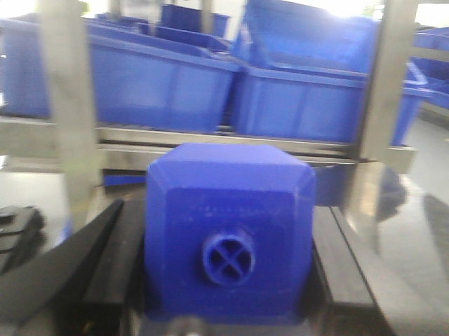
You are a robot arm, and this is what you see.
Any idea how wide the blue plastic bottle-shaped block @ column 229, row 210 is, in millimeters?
43mm
